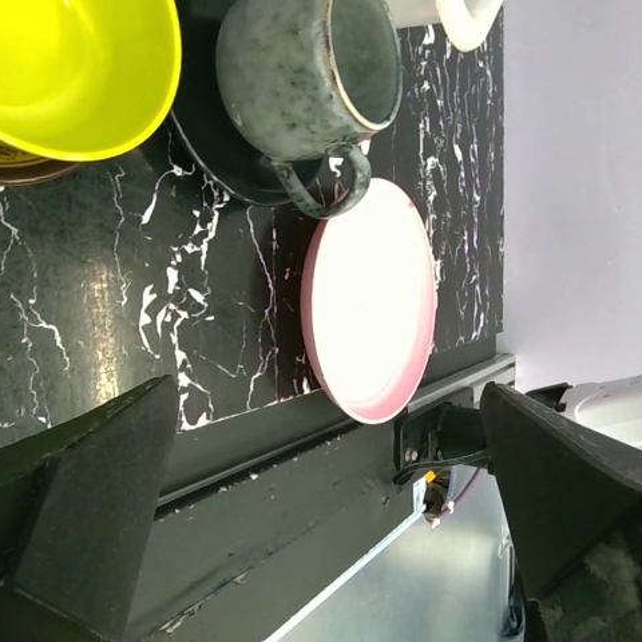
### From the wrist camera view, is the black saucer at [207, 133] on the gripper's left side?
yes

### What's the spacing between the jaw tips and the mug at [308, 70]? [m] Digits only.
0.177

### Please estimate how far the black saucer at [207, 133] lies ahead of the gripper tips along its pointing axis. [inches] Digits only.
7.4

